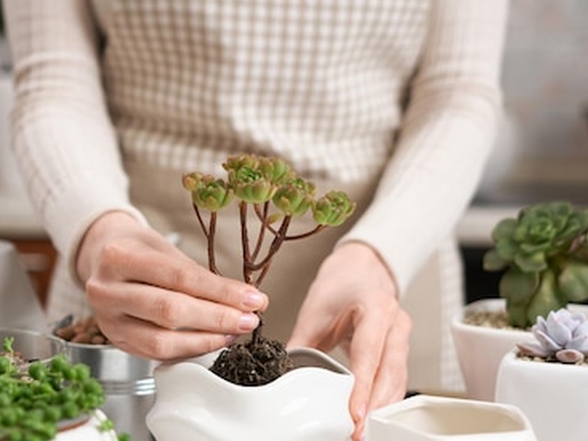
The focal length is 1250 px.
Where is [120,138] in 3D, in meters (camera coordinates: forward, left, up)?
(1.49, 0.20, 0.10)

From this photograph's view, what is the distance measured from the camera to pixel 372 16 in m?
1.45

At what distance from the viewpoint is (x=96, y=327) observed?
1.03 meters

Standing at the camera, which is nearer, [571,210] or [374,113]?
[571,210]

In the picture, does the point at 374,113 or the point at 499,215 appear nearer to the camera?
the point at 374,113

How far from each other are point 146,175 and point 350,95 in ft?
0.83

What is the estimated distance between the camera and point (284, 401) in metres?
0.84

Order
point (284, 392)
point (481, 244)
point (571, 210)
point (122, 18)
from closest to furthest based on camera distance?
point (284, 392), point (571, 210), point (122, 18), point (481, 244)

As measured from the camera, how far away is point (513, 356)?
93 cm

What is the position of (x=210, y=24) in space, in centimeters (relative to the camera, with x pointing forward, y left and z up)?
(142, 9, 22)

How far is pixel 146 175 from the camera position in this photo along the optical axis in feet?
4.77

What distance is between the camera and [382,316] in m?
1.02

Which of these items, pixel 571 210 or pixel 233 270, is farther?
pixel 233 270

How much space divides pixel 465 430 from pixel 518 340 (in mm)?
160

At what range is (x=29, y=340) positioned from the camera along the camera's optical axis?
37.6 inches

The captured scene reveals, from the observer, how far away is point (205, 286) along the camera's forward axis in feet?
2.93

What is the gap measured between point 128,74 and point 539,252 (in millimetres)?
596

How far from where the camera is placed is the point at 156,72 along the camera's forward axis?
145cm

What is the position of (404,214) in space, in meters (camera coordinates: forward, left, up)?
(1.24, -0.11, 0.01)

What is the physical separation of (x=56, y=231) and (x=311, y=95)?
1.23 feet

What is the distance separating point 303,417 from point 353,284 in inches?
10.2

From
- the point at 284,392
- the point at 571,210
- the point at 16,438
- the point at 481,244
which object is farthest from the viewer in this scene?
the point at 481,244

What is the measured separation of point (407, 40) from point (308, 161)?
19 cm
